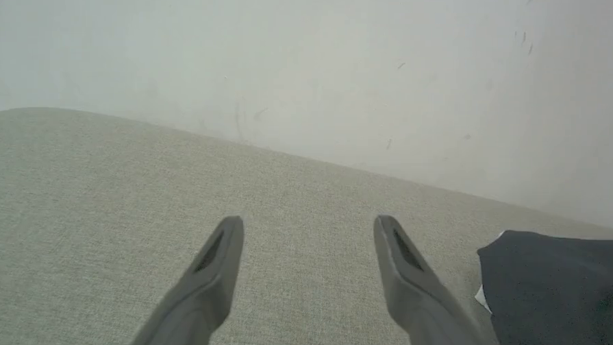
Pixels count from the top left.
1. Need to know if point x=166, y=277 is further from the camera than point x=25, y=339. Write 1 for yes and 0 for no.
1
2. How far apart are point x=487, y=303 and point x=120, y=274 in real space, point to point?
25.3 cm
3. Estimate how far from the lens point x=185, y=162 is.
36.3 cm
